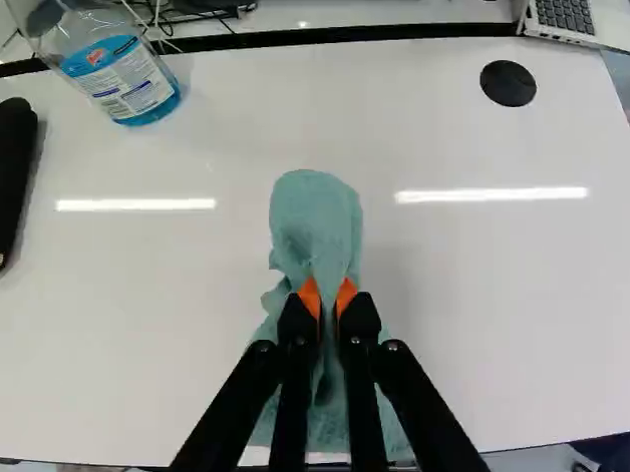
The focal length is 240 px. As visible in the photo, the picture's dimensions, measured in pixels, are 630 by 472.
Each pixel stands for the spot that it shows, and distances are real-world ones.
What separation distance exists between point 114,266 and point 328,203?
0.324 meters

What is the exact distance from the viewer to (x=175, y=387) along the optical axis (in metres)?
0.274

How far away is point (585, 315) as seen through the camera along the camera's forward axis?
28.0 cm

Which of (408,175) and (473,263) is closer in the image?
(473,263)

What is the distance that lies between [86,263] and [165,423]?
9.02 inches

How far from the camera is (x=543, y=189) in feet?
1.060

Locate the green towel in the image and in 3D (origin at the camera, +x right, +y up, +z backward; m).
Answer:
(316, 220), at (0.001, 0.009, -0.152)

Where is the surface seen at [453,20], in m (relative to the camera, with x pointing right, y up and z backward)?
(0.234, 0.364, -0.396)

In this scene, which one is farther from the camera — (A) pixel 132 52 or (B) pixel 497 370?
(A) pixel 132 52

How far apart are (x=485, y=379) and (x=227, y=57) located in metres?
0.595

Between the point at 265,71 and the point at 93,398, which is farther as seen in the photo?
the point at 265,71

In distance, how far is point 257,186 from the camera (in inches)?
13.74

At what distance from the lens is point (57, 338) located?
296 mm

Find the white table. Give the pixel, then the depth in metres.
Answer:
(177,295), 0.305 metres

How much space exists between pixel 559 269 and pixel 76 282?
2.083ft

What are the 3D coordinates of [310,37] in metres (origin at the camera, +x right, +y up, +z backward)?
(-0.007, 0.332, -0.409)

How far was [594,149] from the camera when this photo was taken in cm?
33.2

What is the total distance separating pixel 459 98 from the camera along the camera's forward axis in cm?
36.5

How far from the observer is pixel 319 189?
0.159m
